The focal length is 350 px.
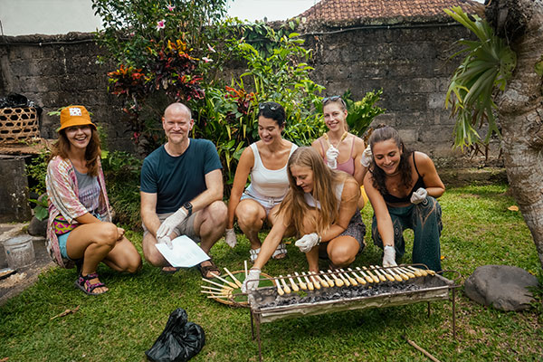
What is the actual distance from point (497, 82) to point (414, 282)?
154cm

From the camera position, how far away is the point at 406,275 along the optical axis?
88.6 inches

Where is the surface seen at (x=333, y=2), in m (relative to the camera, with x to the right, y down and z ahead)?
(3.09, -8.90, 17.53)

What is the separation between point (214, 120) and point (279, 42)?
7.47 ft

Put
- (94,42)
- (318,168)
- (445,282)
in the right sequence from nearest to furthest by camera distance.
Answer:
(445,282)
(318,168)
(94,42)

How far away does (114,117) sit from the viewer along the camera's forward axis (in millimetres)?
6238

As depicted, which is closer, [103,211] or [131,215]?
[103,211]

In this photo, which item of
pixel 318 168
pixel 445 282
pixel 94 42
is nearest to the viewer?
pixel 445 282

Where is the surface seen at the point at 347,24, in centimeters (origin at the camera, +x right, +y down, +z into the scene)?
(132, -272, 614)

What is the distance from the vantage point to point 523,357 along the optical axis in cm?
203

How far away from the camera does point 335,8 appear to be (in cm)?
1686

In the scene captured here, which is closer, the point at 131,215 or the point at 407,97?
the point at 131,215

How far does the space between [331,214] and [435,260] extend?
86 cm

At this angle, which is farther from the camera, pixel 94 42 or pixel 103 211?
pixel 94 42

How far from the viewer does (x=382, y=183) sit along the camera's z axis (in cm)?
285

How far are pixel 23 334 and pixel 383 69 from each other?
6.18 m

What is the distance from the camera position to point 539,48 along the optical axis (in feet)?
7.14

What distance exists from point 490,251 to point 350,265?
56.7 inches

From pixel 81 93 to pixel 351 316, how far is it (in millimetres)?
6018

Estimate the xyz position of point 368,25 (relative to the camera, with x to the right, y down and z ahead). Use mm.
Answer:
(1703, -2716, 6164)

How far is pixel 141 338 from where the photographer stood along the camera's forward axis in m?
2.40

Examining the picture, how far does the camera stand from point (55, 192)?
2.86m

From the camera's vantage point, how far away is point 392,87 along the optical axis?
250 inches
